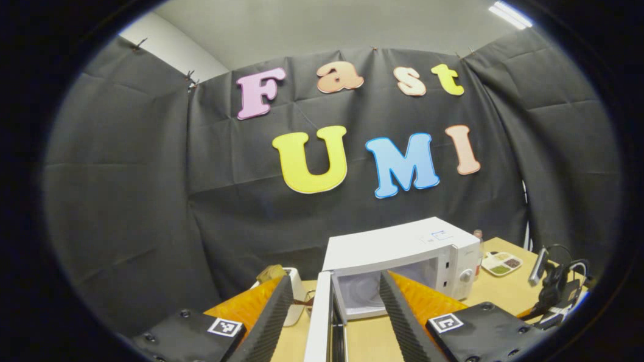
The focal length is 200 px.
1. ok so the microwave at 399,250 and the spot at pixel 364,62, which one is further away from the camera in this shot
spot at pixel 364,62
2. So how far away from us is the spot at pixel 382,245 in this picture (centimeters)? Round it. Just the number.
54
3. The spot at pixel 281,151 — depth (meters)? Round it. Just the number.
0.89
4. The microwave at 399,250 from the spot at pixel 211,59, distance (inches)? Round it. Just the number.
98
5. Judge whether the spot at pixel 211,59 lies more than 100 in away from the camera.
No
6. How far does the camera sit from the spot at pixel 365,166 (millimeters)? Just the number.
889
